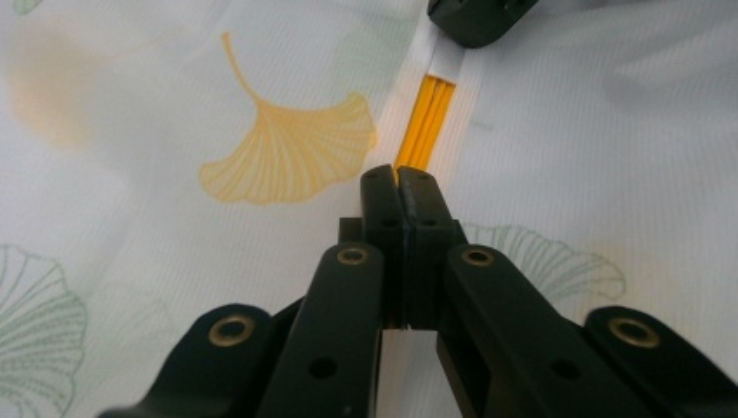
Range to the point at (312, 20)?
around 12.8 cm
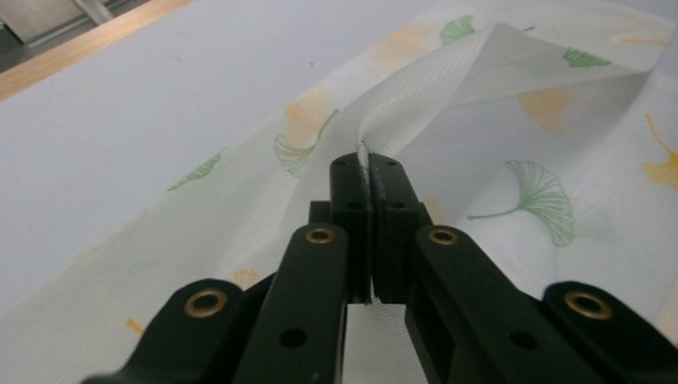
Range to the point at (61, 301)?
around 17.4 cm
